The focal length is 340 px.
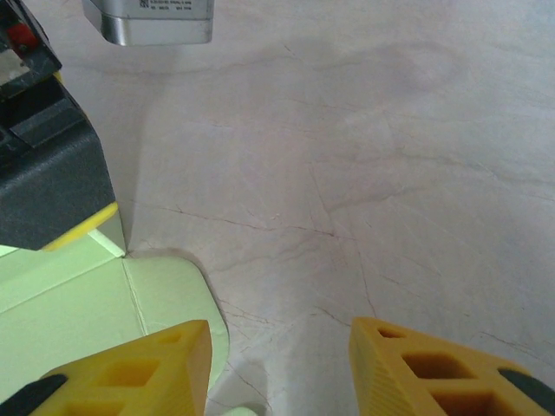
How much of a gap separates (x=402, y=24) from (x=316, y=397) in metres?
0.33

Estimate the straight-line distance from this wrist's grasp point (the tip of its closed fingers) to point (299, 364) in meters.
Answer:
0.08

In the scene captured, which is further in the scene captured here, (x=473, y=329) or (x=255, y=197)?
(x=255, y=197)

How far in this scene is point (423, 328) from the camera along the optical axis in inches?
6.65

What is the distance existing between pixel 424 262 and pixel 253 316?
0.10 m

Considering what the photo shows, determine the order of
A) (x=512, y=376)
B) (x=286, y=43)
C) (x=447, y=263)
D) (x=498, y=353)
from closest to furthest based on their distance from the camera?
(x=512, y=376)
(x=498, y=353)
(x=447, y=263)
(x=286, y=43)

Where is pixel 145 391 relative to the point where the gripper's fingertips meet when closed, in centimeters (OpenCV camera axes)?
(-2.4, -0.4, -3.4)

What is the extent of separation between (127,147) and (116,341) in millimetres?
142

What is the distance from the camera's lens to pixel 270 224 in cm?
20.9

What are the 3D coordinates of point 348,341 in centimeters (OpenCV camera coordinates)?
(3.7, 6.5, 16.8)

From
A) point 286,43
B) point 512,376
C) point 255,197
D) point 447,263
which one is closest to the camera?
point 512,376

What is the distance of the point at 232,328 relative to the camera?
0.17 meters

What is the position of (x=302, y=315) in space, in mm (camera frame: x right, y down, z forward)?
(15, 55, 176)

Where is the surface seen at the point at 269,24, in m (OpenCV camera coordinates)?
(-0.004, -0.186, 0.342)

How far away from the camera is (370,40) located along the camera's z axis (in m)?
0.31

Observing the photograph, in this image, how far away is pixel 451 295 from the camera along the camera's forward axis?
0.581ft

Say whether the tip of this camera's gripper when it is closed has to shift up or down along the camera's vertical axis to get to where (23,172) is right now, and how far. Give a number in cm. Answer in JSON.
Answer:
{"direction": "up", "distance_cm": 4.7}

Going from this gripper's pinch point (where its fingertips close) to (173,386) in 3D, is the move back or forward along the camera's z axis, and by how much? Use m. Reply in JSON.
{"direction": "back", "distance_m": 0.029}

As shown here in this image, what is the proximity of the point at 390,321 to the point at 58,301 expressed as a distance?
18.0cm

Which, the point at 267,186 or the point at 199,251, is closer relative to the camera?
the point at 199,251

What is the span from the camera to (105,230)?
186 mm

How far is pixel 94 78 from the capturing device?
0.31 metres

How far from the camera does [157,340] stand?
0.256ft

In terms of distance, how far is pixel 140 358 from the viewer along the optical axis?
0.232 feet

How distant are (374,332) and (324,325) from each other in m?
0.10

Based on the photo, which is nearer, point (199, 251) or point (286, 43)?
point (199, 251)
